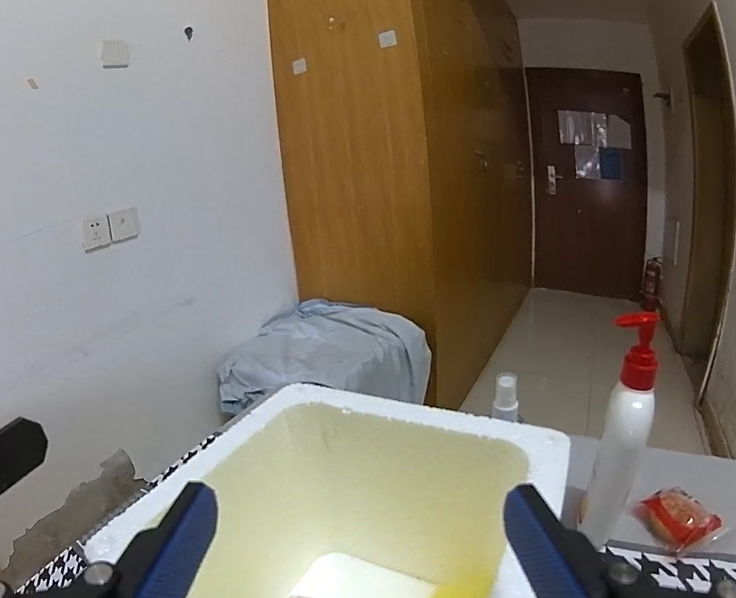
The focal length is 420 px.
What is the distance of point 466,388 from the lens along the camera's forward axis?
6.265 feet

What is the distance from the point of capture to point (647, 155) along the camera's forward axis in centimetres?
279.9

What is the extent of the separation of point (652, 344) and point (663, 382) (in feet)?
1.915

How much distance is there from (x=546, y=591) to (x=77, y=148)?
47.64 inches

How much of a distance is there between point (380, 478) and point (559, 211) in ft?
11.949

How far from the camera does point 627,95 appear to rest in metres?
2.726

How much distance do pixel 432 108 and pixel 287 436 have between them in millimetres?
1318

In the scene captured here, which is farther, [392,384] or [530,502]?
[392,384]

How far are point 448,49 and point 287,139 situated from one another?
73.7 centimetres

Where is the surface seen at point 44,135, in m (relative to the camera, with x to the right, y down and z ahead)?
(-0.793, -0.462, 0.753)

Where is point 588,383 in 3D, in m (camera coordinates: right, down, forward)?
(1.165, 0.401, 1.940)

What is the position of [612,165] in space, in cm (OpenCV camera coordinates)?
(205.7, -122.9, 298.8)

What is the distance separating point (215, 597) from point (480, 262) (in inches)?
75.22

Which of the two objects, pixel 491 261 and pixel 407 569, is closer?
pixel 407 569

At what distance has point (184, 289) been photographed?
1.208m

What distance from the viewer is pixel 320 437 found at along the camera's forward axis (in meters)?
0.248

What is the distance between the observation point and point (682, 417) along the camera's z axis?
152.8cm

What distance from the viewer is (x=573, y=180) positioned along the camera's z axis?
10.519 ft

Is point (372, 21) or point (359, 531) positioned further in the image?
point (372, 21)

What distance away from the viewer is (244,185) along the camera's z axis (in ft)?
4.567

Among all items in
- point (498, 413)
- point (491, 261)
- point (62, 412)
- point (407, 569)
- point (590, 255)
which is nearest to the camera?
point (407, 569)

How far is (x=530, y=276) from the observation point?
354.8cm

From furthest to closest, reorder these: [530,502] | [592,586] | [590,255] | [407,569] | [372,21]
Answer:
[590,255] > [372,21] > [407,569] > [530,502] > [592,586]
